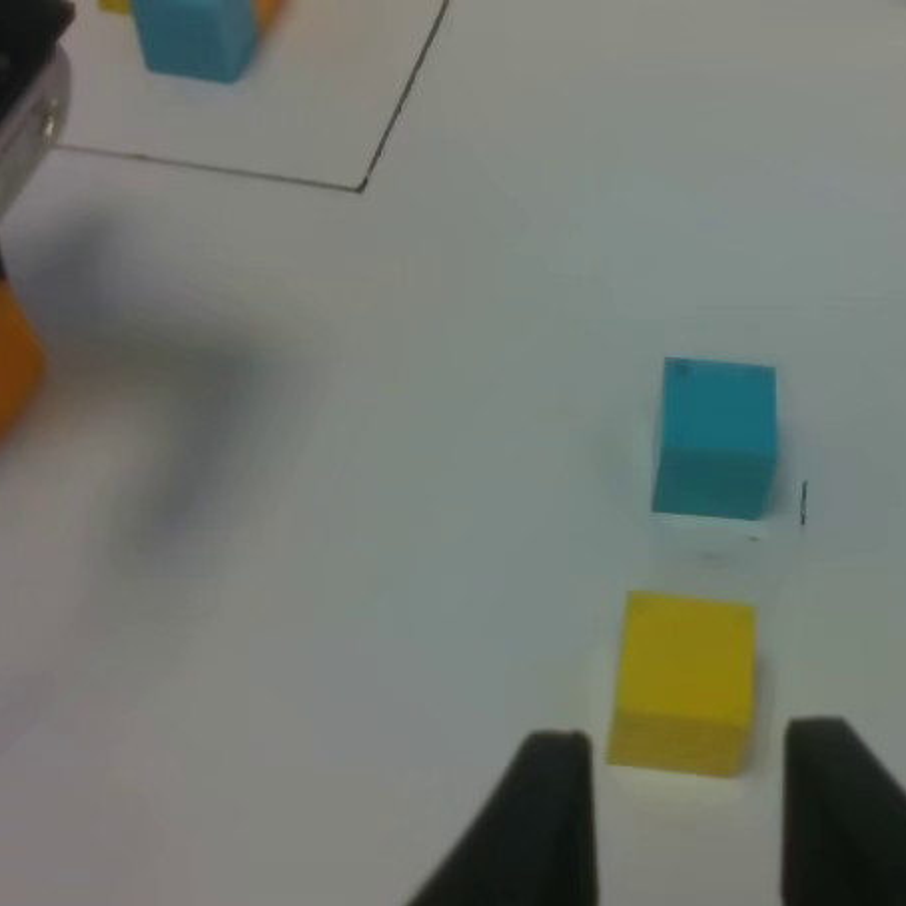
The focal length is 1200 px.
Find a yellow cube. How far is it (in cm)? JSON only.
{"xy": [687, 663], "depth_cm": 35.8}
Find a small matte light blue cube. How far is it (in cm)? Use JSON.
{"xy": [719, 430], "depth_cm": 41.1}
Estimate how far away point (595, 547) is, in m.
0.422
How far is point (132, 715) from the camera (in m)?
0.371
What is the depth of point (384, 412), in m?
0.454
